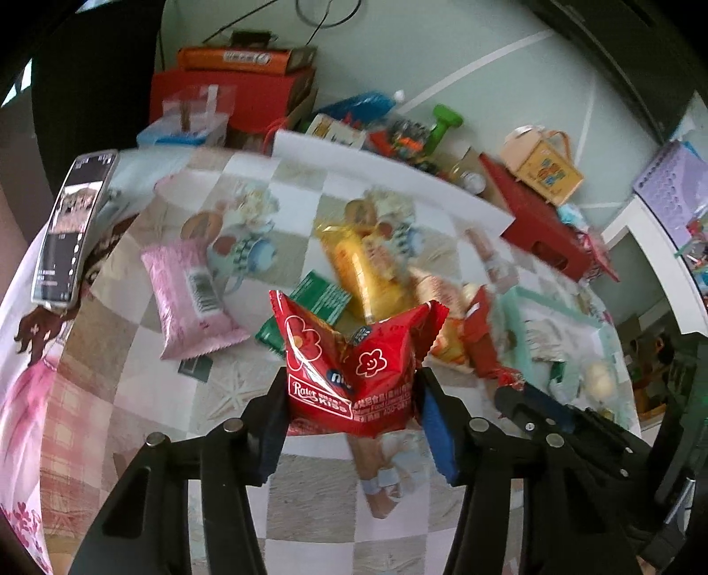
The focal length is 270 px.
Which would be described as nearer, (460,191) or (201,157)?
(201,157)

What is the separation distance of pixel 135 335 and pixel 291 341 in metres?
0.16

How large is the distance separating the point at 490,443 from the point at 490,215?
1.388 ft

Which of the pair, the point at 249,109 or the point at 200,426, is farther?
the point at 249,109

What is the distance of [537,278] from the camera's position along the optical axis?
37.7cm

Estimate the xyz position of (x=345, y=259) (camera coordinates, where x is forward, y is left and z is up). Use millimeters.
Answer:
(216, 6, 36)

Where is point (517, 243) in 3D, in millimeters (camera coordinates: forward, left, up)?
(476, -337, 125)

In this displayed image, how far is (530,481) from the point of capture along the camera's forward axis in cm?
5.6

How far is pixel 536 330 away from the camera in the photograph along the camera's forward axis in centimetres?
28.0

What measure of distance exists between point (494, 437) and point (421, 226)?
0.971 feet

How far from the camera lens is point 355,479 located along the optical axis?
0.16 meters

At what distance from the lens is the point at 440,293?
0.23 metres

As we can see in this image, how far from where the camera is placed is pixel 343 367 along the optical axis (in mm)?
99

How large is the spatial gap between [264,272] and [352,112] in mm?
446

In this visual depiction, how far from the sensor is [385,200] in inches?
12.70

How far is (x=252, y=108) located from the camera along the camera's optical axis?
35.7 cm

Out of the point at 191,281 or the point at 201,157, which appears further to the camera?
the point at 201,157

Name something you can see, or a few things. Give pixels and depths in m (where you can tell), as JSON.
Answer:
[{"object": "crumpled red snack bag", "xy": [336, 345], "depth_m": 0.104}, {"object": "pink packet", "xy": [190, 292], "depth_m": 0.161}, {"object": "phone", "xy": [71, 230]}]
